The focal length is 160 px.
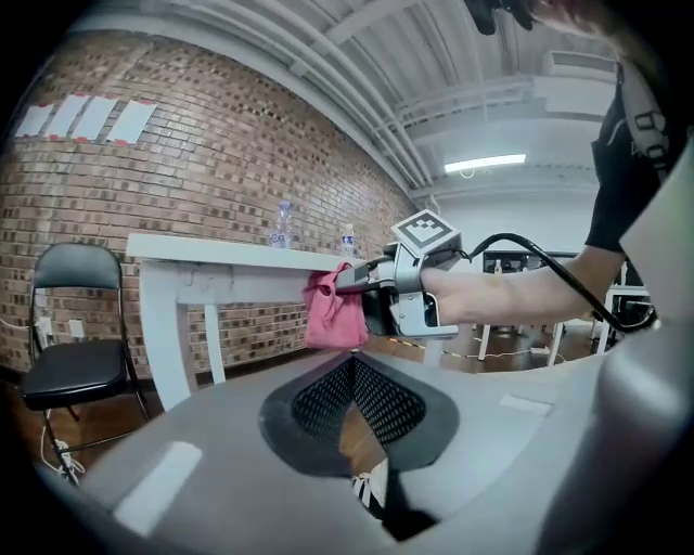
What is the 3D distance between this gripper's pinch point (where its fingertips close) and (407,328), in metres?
0.079

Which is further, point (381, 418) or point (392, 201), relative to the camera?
point (392, 201)

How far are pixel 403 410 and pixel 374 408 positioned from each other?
26 millimetres

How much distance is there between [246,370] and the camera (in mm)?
937

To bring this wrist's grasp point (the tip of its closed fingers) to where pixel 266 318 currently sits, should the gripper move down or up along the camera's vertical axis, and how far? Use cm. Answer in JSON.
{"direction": "down", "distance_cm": 26.2}

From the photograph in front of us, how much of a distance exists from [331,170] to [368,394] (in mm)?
1738

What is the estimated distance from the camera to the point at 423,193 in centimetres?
286.8

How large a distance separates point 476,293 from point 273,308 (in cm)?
120.0

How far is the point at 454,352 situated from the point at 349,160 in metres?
2.337

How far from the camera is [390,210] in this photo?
242.2cm

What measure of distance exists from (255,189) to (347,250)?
2.566 ft

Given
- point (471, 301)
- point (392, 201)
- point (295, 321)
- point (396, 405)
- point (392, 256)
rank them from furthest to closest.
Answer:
point (392, 201) > point (295, 321) > point (392, 256) > point (471, 301) > point (396, 405)

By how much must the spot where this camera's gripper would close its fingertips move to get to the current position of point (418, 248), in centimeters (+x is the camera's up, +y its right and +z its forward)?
(8.2, 6.9, 6.7)

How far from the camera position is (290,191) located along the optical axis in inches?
45.02

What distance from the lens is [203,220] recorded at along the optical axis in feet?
2.374

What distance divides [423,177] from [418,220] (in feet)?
10.409

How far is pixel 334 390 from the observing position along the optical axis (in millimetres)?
83

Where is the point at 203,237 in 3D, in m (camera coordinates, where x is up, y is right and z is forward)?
(0.202, -0.830, 0.736)

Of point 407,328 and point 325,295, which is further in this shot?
point 325,295

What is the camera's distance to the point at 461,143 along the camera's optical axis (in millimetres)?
1851

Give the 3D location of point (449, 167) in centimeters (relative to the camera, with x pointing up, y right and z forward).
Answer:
(154.3, 143.7, 192.8)

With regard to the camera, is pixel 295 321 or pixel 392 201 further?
pixel 392 201

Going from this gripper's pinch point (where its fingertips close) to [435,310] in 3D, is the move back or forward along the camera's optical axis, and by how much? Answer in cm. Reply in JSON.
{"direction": "forward", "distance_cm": 5.8}

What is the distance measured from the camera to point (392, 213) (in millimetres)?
2444

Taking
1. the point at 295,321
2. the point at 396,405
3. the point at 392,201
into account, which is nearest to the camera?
the point at 396,405

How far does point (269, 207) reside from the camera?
1.035m

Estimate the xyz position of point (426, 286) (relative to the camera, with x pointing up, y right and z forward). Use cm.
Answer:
(-1.5, 8.6, 17.5)
